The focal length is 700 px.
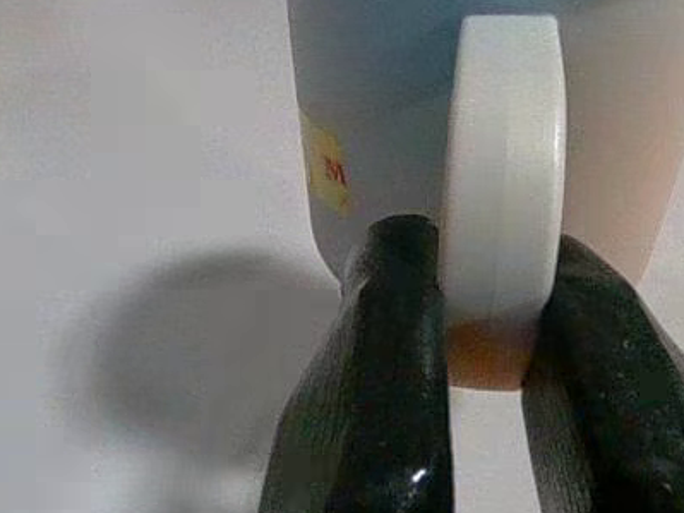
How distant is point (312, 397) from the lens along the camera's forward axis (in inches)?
2.63

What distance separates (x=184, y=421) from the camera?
21.8 cm

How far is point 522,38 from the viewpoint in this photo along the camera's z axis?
8.6 centimetres

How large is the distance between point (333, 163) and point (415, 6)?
0.145 ft

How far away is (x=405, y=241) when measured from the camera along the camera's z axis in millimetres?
81

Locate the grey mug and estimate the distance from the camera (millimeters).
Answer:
(522,21), 89 millimeters

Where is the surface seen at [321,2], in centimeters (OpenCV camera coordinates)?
(-0.3, -4.2, 11.4)

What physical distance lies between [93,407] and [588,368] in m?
0.190

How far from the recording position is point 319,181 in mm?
145

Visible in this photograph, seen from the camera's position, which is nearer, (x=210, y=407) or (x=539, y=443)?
(x=539, y=443)

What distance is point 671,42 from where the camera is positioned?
0.104 meters

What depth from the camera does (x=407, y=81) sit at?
0.108 meters

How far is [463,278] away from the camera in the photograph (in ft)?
0.239

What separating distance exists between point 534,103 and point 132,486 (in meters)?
0.170

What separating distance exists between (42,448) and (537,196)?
18.7 centimetres

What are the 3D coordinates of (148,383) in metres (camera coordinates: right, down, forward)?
(-0.060, 0.039, 0.229)

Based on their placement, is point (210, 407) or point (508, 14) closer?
point (508, 14)

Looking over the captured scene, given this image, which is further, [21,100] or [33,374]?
[21,100]
